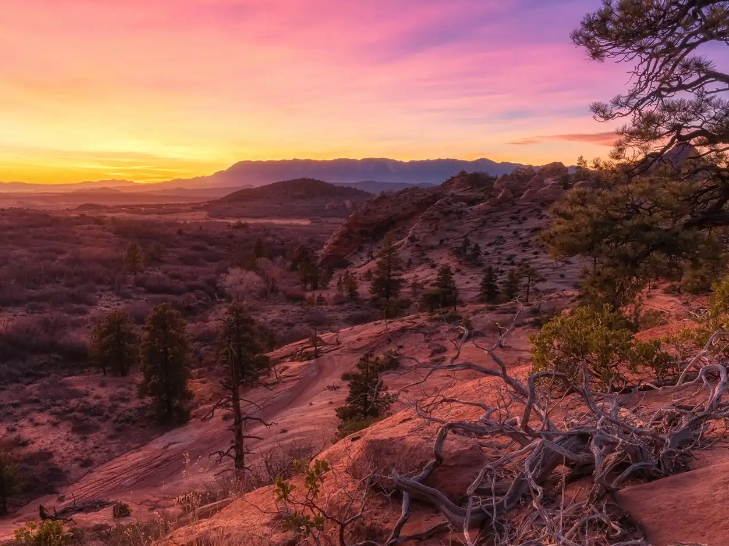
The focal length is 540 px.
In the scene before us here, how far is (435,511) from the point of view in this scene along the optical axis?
370 centimetres

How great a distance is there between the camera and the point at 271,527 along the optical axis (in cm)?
418

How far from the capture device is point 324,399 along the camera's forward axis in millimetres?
17589

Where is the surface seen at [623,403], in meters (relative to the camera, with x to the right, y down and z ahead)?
(2.13, 1.09, 4.64)

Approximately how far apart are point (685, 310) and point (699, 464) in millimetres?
9580

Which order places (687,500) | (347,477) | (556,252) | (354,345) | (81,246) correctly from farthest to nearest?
(81,246)
(354,345)
(556,252)
(347,477)
(687,500)

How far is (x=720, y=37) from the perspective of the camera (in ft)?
30.3

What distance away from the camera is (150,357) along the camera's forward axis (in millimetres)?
18034

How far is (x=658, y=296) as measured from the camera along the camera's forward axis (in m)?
16.7

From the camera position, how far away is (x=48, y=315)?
25329 millimetres

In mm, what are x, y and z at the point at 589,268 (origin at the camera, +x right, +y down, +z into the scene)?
(4138, -86, 10340)

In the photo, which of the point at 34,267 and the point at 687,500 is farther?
the point at 34,267

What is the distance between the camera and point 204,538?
4.26 m

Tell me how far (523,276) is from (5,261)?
33.8 m

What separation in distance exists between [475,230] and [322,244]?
71.2 ft

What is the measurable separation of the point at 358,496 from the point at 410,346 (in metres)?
17.0

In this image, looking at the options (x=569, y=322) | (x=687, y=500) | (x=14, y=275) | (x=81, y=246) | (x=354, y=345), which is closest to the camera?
(x=687, y=500)

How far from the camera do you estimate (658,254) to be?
894cm

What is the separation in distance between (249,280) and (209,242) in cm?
1697

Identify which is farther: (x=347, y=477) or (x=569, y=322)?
(x=569, y=322)

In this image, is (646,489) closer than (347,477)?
Yes

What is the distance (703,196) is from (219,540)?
443 inches

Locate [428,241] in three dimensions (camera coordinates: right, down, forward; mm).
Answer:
(5141, -2572, 44566)
